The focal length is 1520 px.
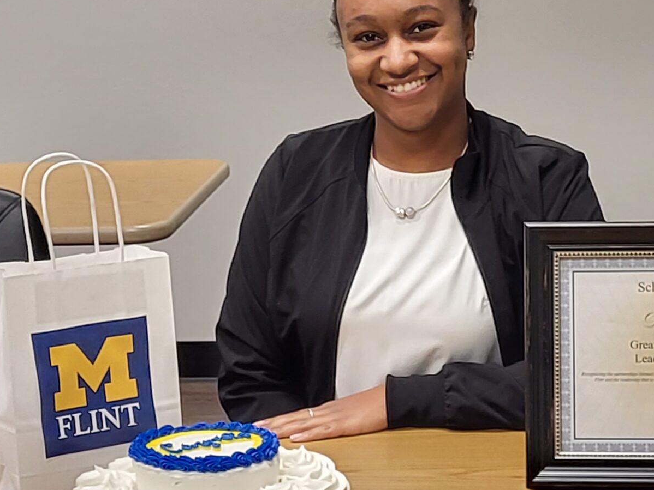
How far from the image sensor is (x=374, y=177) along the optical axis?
198cm

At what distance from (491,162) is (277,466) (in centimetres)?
77

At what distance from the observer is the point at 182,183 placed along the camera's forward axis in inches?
132

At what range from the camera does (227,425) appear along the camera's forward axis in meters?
1.39

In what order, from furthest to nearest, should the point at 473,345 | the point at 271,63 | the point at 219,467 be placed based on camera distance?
the point at 271,63 > the point at 473,345 > the point at 219,467

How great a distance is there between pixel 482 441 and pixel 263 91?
3.06 metres

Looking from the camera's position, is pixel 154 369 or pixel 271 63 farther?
pixel 271 63

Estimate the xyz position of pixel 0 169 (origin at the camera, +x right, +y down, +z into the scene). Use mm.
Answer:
(-743, -173, 3508)

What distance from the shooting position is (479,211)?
193 centimetres

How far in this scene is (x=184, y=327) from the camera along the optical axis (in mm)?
4754

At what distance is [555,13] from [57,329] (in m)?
3.30

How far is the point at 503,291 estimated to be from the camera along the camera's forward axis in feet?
6.26

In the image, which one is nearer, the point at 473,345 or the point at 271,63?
the point at 473,345

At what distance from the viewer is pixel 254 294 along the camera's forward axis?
1981 millimetres

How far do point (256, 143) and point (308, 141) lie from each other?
2.59 meters

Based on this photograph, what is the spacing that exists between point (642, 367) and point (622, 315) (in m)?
0.05

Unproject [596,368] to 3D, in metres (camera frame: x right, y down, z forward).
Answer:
(0.26, 0.12, 1.44)

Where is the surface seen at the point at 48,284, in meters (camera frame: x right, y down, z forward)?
(-0.25, 0.04, 1.38)

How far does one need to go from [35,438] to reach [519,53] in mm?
3304

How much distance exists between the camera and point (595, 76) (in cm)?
449

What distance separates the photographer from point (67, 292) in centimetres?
140

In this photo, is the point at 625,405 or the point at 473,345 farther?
the point at 473,345

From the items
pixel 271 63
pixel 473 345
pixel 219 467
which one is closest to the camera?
pixel 219 467
